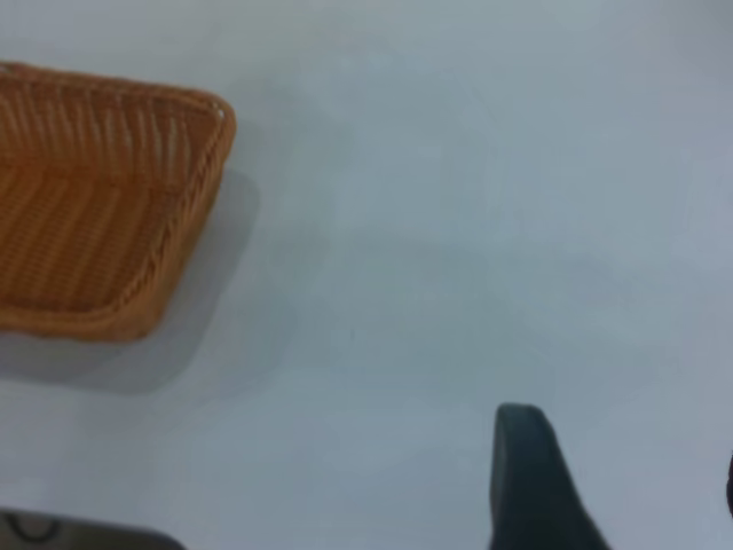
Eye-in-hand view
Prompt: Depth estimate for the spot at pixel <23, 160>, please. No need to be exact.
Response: About 56cm

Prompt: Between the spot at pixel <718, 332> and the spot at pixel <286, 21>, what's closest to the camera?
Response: The spot at pixel <718, 332>

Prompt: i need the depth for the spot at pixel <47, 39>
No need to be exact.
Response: About 65cm

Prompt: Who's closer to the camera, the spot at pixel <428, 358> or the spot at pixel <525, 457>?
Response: The spot at pixel <525, 457>

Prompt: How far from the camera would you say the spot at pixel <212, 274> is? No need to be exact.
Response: About 52cm

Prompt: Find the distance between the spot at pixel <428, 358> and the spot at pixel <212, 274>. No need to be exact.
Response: About 17cm

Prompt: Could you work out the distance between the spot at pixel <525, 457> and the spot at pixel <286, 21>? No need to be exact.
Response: About 63cm

